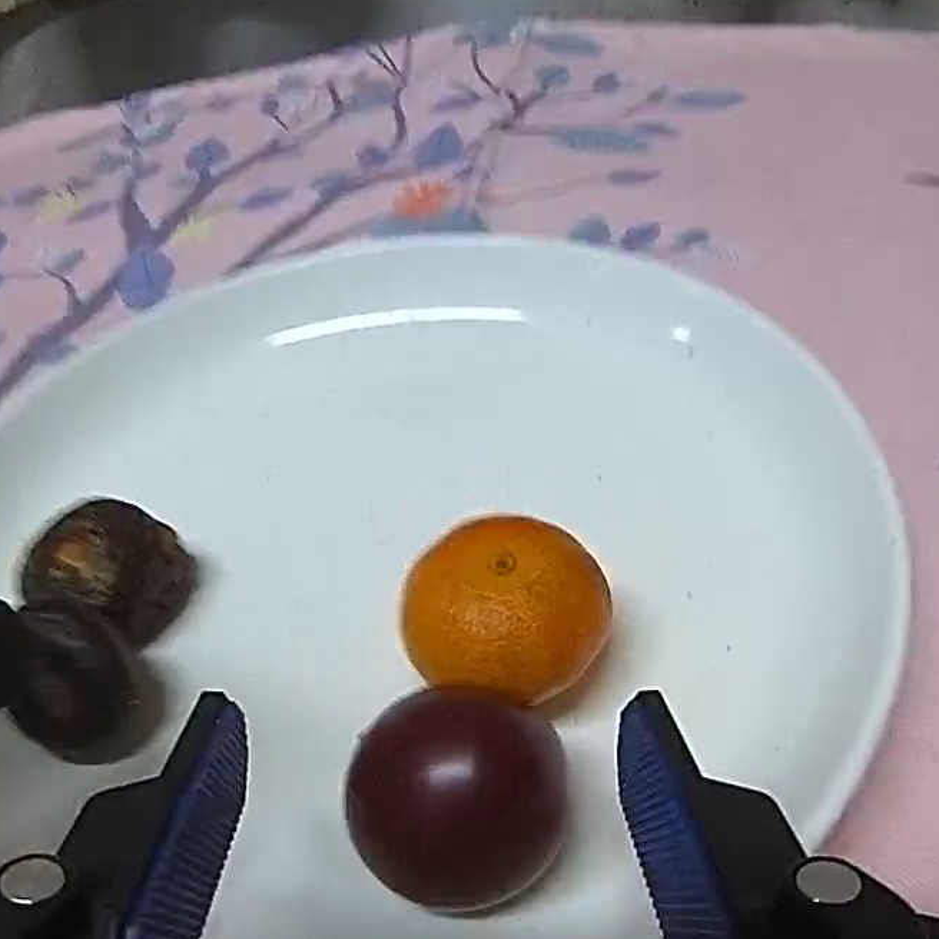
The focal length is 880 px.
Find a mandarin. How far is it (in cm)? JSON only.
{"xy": [506, 611], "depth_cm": 16.7}
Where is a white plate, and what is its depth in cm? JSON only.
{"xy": [717, 375], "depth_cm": 23.5}
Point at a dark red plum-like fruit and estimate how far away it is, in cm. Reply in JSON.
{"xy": [455, 798], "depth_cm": 13.6}
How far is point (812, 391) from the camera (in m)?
0.207
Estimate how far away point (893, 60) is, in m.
0.433
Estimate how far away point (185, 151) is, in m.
0.481
